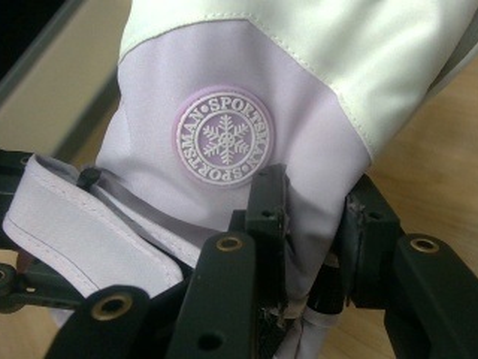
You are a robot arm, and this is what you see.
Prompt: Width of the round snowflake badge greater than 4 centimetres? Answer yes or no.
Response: no

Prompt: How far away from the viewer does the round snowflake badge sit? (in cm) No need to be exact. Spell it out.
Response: eight centimetres

